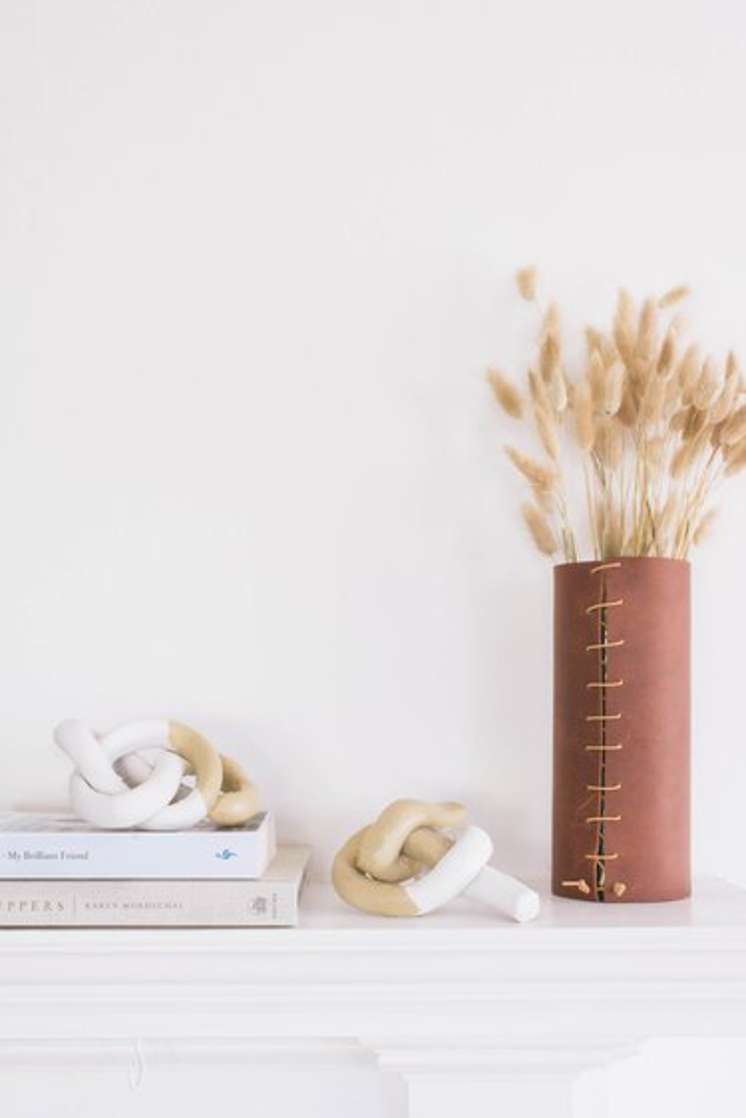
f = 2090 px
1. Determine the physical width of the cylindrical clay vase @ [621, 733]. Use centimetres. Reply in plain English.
Close to 6.9 cm.
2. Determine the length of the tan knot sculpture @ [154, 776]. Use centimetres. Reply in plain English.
My estimate is 10.6 cm.
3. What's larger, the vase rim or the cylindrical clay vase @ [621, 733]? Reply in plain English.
Going with the cylindrical clay vase.
